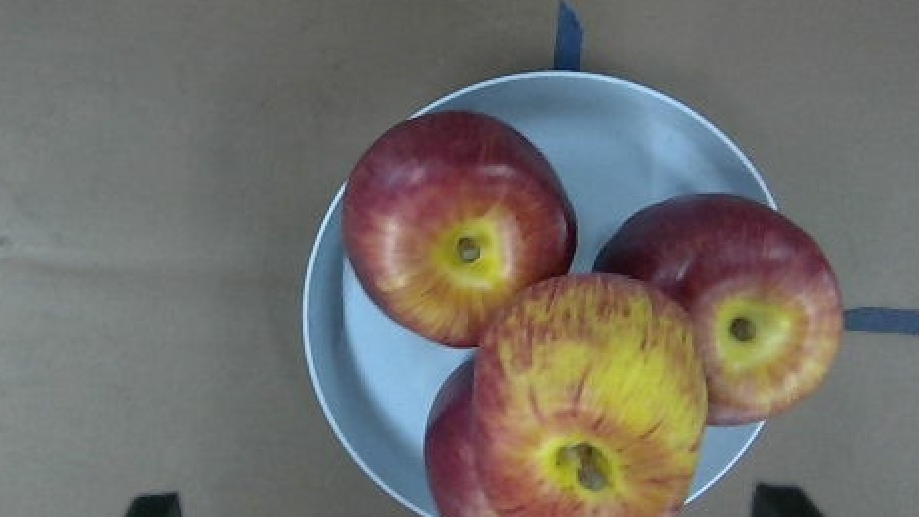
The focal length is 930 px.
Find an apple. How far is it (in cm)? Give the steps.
Pixel: (754, 282)
Edge pixels: (665, 200), (808, 394)
Apparent span = sqrt((808 - 665)^2 + (394 - 200)^2) = 241 px
True span ≈ 7.4 cm
Distance = focal length * true span / apparent span = 930 * 7.4 / 241 = 28.6 cm
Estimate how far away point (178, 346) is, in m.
0.36
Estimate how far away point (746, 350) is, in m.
0.29
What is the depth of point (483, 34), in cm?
33.7
